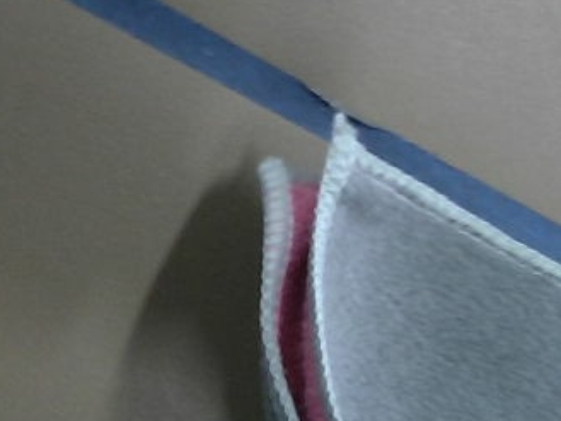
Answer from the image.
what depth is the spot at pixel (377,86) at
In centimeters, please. 20
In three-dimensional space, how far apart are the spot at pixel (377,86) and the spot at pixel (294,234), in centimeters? 4
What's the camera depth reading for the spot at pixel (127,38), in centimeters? 19
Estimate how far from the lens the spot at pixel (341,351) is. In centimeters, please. 20
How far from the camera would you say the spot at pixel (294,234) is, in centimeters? 20
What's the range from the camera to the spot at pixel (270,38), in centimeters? 20
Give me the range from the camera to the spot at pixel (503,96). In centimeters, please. 21
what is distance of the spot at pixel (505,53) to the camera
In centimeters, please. 21
